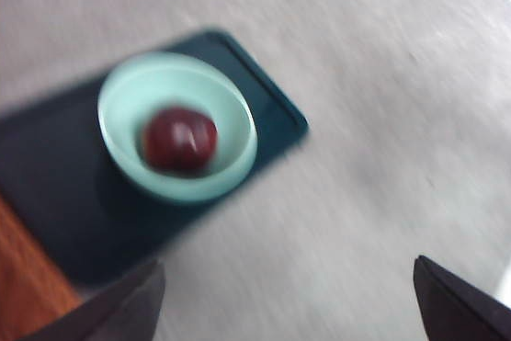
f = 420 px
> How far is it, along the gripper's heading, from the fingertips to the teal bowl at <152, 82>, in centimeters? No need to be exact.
27 cm.
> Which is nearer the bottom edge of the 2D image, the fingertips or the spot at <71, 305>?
The spot at <71, 305>.
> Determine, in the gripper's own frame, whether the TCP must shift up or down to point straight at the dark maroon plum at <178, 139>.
Down.
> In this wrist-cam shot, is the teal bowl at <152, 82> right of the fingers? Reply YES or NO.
NO.
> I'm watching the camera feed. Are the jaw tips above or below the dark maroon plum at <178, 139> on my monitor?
Below.
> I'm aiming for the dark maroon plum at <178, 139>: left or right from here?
Left.
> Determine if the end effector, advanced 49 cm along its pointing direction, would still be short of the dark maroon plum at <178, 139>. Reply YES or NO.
NO.
